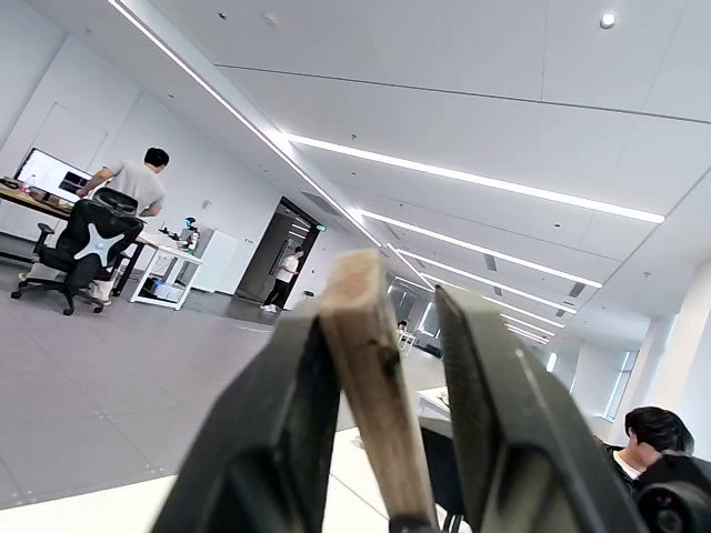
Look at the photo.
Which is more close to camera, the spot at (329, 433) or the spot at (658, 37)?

the spot at (329, 433)

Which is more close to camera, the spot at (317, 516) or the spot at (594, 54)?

the spot at (317, 516)

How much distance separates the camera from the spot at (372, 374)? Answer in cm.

8.1 centimeters

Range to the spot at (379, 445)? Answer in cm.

9.0 centimeters

